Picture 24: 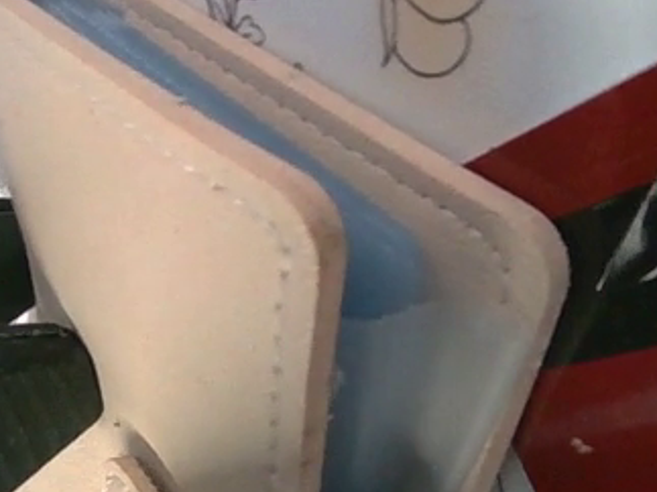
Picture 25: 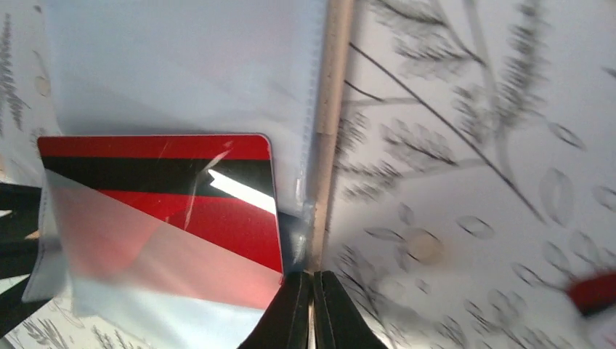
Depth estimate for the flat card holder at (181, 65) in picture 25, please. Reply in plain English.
Looking through the camera, the flat card holder at (181, 65) in picture 25 is about 96 mm away.
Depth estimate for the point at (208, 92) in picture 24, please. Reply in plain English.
Measured from the camera, the point at (208, 92) in picture 24 is 84 mm away.
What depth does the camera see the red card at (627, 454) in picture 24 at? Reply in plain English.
The distance from the camera to the red card at (627, 454) in picture 24 comes out to 69 mm.
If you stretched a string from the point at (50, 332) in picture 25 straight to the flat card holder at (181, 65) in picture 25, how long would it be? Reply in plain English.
Measured point to point, the point at (50, 332) in picture 25 and the flat card holder at (181, 65) in picture 25 are 202 mm apart.
